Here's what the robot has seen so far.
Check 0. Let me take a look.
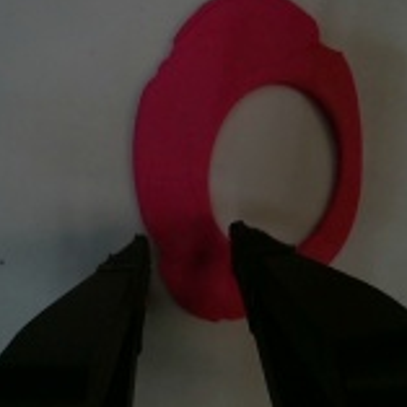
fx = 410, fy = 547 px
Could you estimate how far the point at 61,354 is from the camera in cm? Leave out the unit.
7.6
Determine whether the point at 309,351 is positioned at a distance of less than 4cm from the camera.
no
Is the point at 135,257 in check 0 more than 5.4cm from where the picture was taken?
yes
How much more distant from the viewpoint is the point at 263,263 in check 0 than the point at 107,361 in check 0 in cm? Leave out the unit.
2.9
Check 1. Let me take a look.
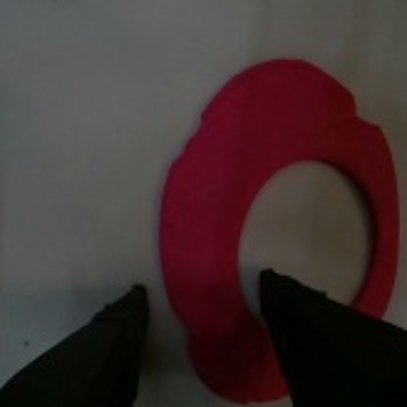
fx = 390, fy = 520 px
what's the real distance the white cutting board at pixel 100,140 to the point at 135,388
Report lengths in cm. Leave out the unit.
6.6
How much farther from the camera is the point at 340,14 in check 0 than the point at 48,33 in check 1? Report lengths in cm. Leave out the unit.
2.4
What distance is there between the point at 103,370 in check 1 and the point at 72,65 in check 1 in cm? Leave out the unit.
8.5
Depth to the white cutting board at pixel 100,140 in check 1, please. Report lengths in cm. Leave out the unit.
14.0
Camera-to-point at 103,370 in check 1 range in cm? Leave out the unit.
8.8
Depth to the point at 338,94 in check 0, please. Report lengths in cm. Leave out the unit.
16.1
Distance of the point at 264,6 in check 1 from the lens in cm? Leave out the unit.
14.3
